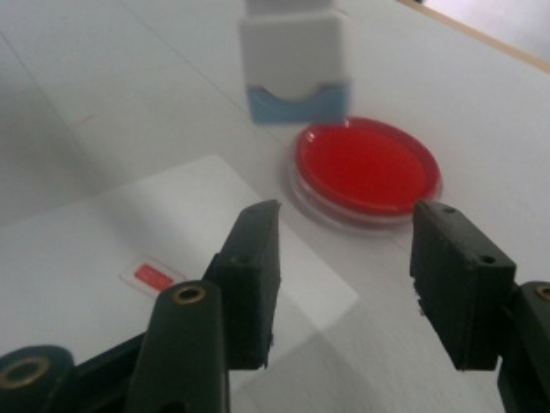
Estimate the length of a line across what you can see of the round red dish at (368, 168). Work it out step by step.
Actual span ≈ 7.2 cm
Edge pixels: (297, 150), (438, 185)
Span in the image = sqrt((438 - 297)^2 + (185 - 150)^2) = 145 px
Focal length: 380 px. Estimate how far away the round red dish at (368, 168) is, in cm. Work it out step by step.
Distance from the camera = focal length * actual span / span in the image = 380 * 7.2 / 145 = 18.9 cm
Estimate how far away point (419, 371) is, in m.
0.136
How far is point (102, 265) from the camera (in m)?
0.144
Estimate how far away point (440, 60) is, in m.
0.340
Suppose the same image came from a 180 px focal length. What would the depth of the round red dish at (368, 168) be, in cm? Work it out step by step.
Distance from the camera = focal length * actual span / span in the image = 180 * 7.2 / 145 = 8.9 cm
